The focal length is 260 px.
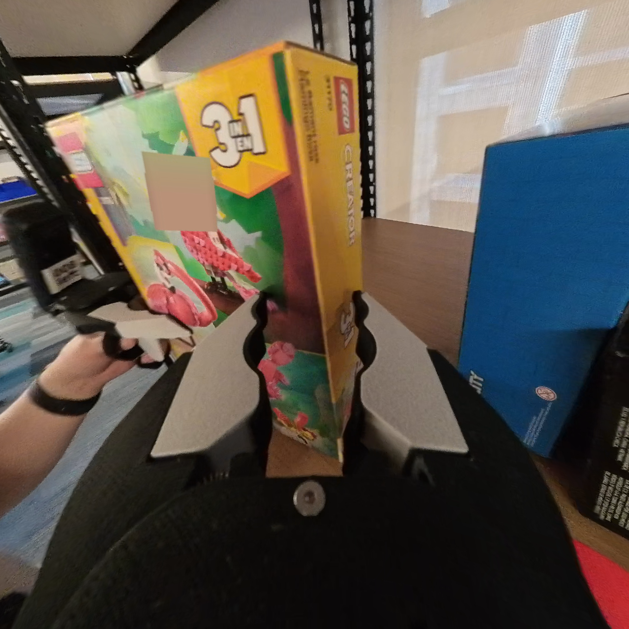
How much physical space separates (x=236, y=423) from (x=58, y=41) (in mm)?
1576

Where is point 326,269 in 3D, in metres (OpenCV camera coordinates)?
(0.006, -0.021, 0.127)

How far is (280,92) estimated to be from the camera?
0.290ft

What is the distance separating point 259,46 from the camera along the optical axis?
0.74m

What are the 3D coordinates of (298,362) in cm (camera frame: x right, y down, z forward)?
(-1.0, 3.1, 16.7)

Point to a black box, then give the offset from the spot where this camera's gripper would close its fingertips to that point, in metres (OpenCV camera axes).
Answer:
[612,442], offset (0.165, 0.083, -0.009)

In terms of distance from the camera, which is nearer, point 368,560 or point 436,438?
point 368,560

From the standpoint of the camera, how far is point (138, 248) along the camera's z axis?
0.641 ft

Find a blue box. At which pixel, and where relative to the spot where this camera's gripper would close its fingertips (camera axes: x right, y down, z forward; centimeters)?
(544,272), offset (13.3, -1.1, -0.3)

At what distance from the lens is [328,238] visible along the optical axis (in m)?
0.12

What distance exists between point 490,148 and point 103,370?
0.40m

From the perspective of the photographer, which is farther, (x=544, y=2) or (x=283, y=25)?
(x=283, y=25)

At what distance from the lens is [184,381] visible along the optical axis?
0.263ft

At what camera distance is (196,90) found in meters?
0.10

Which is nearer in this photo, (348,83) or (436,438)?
(436,438)

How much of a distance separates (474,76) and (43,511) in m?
2.40

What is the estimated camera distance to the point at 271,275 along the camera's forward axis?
13.7 cm

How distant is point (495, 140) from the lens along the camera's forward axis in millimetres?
472

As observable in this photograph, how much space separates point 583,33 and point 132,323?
0.66m
